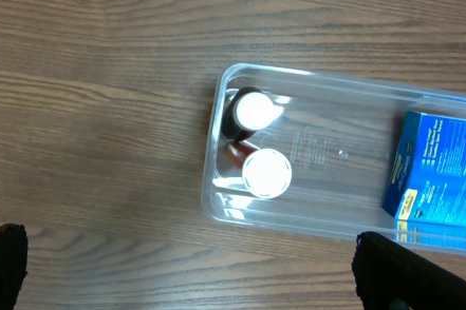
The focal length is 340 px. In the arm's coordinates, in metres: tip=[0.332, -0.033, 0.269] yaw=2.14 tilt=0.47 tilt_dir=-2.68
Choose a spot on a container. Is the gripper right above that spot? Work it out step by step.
Container: pixel (334, 128)
Spot straight below the gripper: (173, 157)
Offset right in the image ≈ 0.178 m
Offset up in the image ≈ 0.035 m
Image right, in the arm's axes = (cos(yaw), sin(yaw)) = (cos(2.14), sin(2.14)) = (-0.539, 0.842)
Image up, in the arm's axes = (-sin(yaw), cos(yaw)) = (-0.842, -0.539)
Move = offset right × image right + offset up × image up = 0.178 × (-0.539, 0.842) + 0.035 × (-0.842, -0.539) = (-0.125, 0.131) m
New position = tip + move = (0.332, -0.033) + (-0.125, 0.131) = (0.207, 0.098) m
Distance to move = √((-0.125)² + 0.131²) = 0.181 m
Lined up (within 0.02 m)? 0.181 ≥ 0.02, so no
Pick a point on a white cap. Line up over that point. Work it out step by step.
White cap: pixel (266, 168)
Spot straight below the gripper: (173, 157)
Offset right in the image ≈ 0.062 m
Offset up in the image ≈ 0.006 m, ignoring height (the point only appears below the landing spot because of the viewpoint)
Image right, in the arm's axes = (cos(yaw), sin(yaw)) = (cos(2.14), sin(2.14)) = (-0.539, 0.842)
Image up, in the arm's axes = (-sin(yaw), cos(yaw)) = (-0.842, -0.539)
Move = offset right × image right + offset up × image up = 0.062 × (-0.539, 0.842) + 0.006 × (-0.842, -0.539) = (-0.038, 0.049) m
New position = tip + move = (0.332, -0.033) + (-0.038, 0.049) = (0.294, 0.016) m
Distance to move = √((-0.038)² + 0.049²) = 0.062 m
Lined up to begin with (within 0.02 m)? 0.062 ≥ 0.02, so no
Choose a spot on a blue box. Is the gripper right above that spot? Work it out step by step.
Blue box: pixel (445, 149)
Spot straight below the gripper: (173, 157)
Offset right in the image ≈ 0.273 m
Offset up in the image ≈ 0.014 m
Image right, in the arm's axes = (cos(yaw), sin(yaw)) = (cos(2.14), sin(2.14)) = (-0.539, 0.842)
Image up, in the arm's axes = (-sin(yaw), cos(yaw)) = (-0.842, -0.539)
Move = offset right × image right + offset up × image up = 0.273 × (-0.539, 0.842) + 0.014 × (-0.842, -0.539) = (-0.159, 0.222) m
New position = tip + move = (0.332, -0.033) + (-0.159, 0.222) = (0.173, 0.189) m
Distance to move = √((-0.159)² + 0.222²) = 0.273 m
Lined up (within 0.02 m)? 0.273 ≥ 0.02, so no
